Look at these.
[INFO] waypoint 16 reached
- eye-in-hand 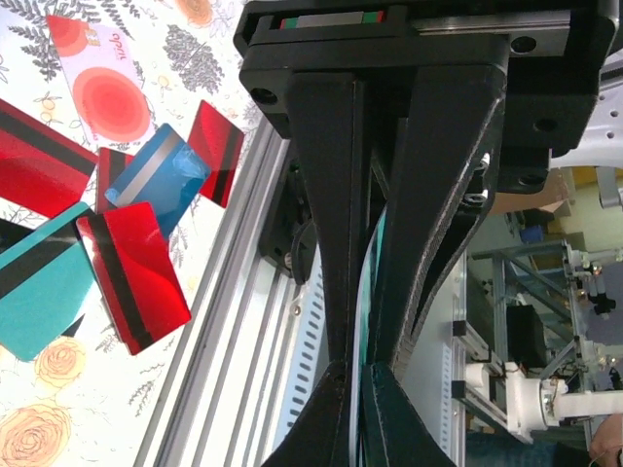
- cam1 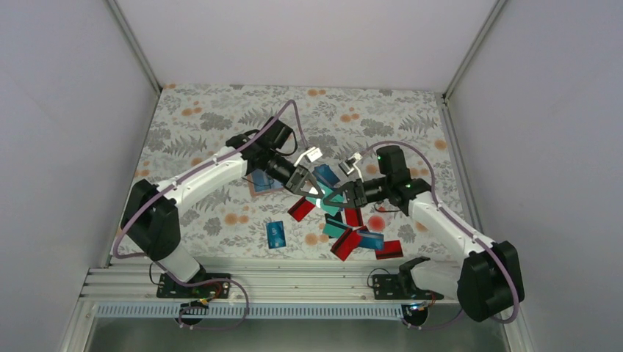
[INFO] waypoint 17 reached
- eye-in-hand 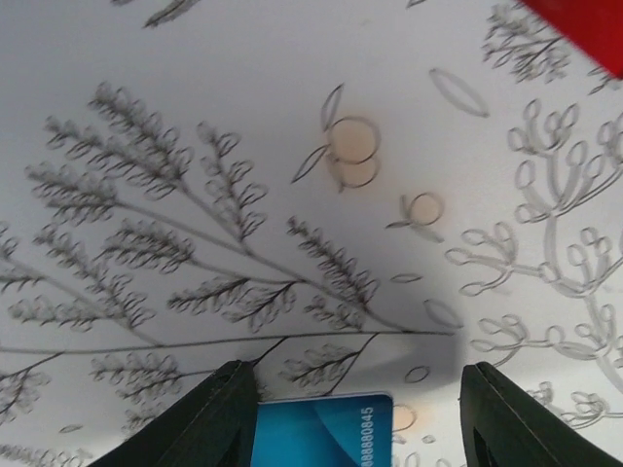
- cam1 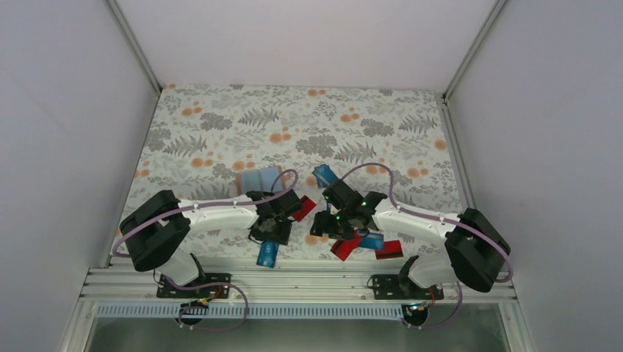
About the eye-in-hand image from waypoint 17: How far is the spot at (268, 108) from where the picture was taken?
about 0.08 m
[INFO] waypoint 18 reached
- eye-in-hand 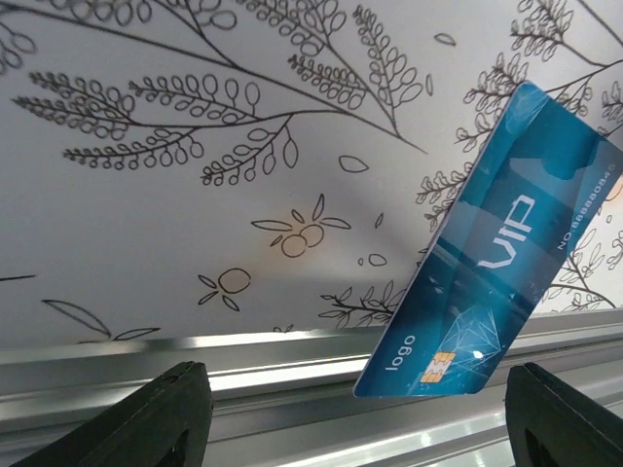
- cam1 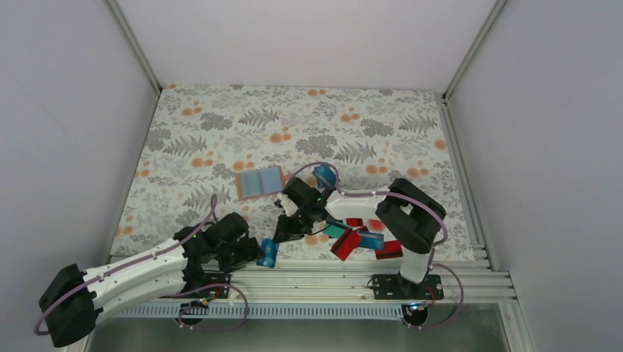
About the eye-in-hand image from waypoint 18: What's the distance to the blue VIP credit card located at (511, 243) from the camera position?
about 0.11 m
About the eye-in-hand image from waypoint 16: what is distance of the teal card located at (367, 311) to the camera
about 0.10 m
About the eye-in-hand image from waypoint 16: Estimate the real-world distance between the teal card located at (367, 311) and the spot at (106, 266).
about 0.24 m
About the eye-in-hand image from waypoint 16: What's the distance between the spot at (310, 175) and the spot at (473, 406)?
about 0.79 m
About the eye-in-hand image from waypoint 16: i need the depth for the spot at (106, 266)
about 0.29 m
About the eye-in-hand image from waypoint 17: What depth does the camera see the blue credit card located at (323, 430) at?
about 0.10 m
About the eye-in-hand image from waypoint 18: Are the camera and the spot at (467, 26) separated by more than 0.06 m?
yep
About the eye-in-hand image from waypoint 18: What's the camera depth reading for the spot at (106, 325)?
about 0.07 m
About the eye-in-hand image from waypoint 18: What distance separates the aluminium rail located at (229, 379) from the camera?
about 0.09 m
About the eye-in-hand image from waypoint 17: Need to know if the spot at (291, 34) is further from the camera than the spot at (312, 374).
nope
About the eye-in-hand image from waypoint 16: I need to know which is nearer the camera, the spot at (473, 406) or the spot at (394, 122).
the spot at (394, 122)
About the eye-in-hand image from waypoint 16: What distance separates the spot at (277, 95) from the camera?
about 0.12 m
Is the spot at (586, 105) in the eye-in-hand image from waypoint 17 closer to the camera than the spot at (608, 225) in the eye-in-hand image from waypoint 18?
yep
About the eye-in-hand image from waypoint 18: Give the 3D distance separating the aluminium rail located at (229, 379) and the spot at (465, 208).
about 0.06 m
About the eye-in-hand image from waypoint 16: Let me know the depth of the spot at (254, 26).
about 0.12 m
